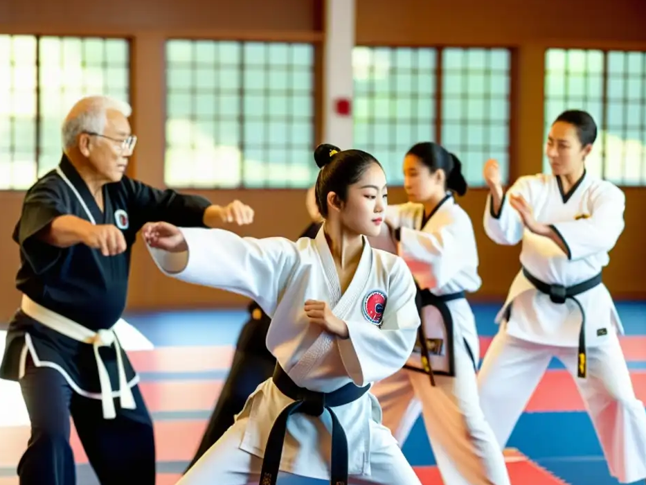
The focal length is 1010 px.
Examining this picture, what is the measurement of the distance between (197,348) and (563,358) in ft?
13.1

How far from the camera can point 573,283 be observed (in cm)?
411

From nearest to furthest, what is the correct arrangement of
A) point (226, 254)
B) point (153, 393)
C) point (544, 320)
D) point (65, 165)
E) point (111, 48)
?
point (226, 254) → point (65, 165) → point (544, 320) → point (153, 393) → point (111, 48)

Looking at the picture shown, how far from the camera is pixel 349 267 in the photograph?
2661 millimetres

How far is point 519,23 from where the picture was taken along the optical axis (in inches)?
421

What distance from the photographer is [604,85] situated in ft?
36.3

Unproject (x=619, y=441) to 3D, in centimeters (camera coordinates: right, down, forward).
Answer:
(115, 78, 394)

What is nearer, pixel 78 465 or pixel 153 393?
pixel 78 465

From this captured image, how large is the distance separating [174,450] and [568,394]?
2568mm

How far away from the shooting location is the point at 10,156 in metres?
10.0

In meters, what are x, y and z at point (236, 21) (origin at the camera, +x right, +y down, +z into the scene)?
(-0.87, -2.21, 10.17)

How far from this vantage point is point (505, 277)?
35.4ft

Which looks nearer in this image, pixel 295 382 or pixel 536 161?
pixel 295 382

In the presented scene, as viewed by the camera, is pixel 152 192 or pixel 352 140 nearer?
pixel 152 192

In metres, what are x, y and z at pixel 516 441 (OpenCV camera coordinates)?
(0.94, 0.96, 4.90)

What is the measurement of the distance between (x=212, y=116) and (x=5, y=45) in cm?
212

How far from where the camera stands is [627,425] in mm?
3939

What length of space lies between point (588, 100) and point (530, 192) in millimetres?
7305

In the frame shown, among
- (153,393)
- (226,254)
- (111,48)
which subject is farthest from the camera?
(111,48)

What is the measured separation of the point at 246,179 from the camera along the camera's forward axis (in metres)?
10.6

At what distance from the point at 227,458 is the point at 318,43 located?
8.20 meters

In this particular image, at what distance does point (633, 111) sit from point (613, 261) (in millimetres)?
1685

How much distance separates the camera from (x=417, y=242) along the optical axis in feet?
12.1
